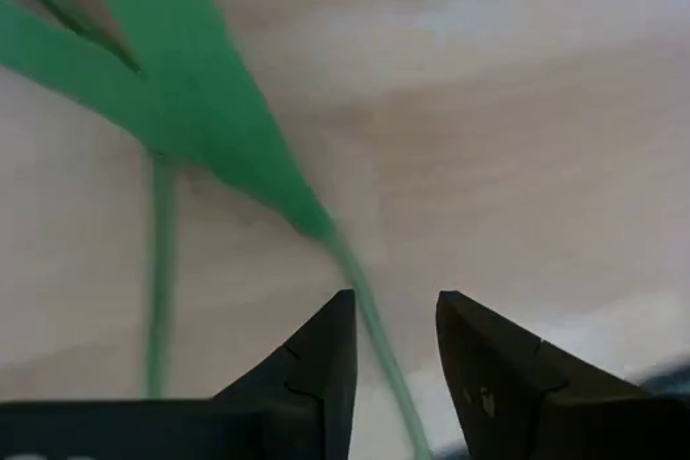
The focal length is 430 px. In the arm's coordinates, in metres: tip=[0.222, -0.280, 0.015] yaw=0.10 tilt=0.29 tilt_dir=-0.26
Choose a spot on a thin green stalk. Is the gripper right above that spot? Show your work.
Thin green stalk: pixel (371, 330)
Spot straight below the gripper: (367, 259)
Offset right in the image ≈ 0.000 m
Offset up in the image ≈ -0.027 m
Image right, in the arm's axes = (cos(yaw), sin(yaw)) = (cos(0.10), sin(0.10)) = (0.995, 0.100)
Image up, in the arm's axes = (-sin(yaw), cos(yaw)) = (-0.100, 0.995)
Move = offset right × image right + offset up × image up = 0.000 × (0.995, 0.100) + (-0.027) × (-0.100, 0.995) = (0.003, -0.027) m
New position = tip + move = (0.222, -0.280) + (0.003, -0.027) = (0.225, -0.307) m
Distance to move = √(0.003² + (-0.027)²) = 0.027 m
Lined up (within 0.02 m)? 0.027 ≥ 0.02, so no
